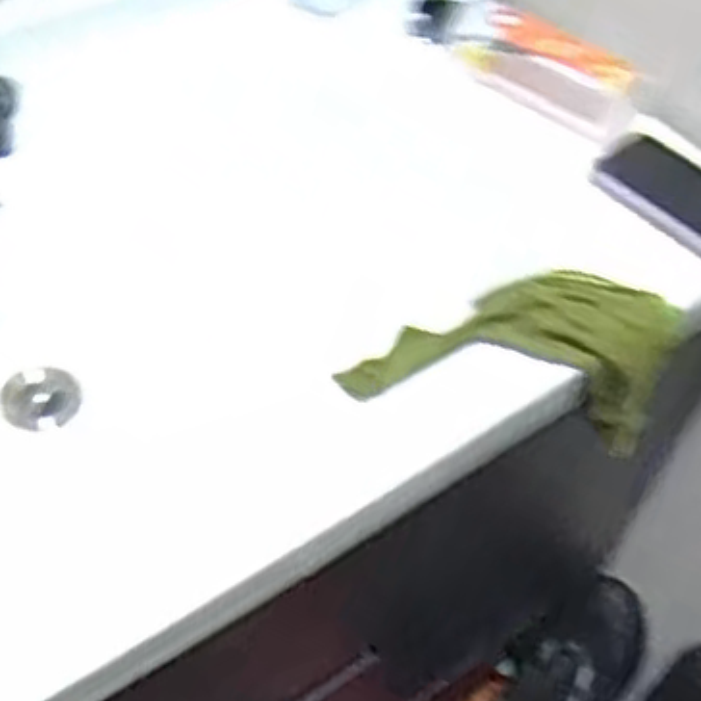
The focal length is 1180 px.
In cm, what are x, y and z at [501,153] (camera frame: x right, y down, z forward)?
(13.4, -17.5, 104.2)

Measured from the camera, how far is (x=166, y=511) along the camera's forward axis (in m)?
0.904

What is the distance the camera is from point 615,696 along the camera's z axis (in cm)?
125.5

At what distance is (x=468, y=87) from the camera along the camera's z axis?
1.017 meters

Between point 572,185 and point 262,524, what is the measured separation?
1.316 ft

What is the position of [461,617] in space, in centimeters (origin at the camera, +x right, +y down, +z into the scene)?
(12.3, 29.7, 135.6)

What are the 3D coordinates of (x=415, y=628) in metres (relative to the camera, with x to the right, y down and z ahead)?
(0.072, 0.310, 1.355)

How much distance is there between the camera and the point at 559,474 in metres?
1.273

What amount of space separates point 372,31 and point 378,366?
320 mm

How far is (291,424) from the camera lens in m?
0.906

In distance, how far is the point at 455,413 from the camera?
2.717 ft

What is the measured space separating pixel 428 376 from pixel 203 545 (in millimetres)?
226

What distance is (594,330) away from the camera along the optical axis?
792 millimetres

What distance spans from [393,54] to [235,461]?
0.394 metres

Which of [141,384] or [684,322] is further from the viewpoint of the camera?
[141,384]

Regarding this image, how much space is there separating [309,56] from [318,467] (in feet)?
1.315

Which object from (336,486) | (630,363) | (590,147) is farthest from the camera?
(590,147)

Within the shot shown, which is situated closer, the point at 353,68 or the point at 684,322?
the point at 684,322

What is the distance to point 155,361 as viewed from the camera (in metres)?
0.931

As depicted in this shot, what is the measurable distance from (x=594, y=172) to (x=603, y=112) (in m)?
0.068

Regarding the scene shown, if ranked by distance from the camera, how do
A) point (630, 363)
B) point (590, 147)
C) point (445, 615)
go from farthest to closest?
point (445, 615) → point (590, 147) → point (630, 363)

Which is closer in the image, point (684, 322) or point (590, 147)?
point (684, 322)

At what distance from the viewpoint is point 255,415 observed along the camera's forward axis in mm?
913
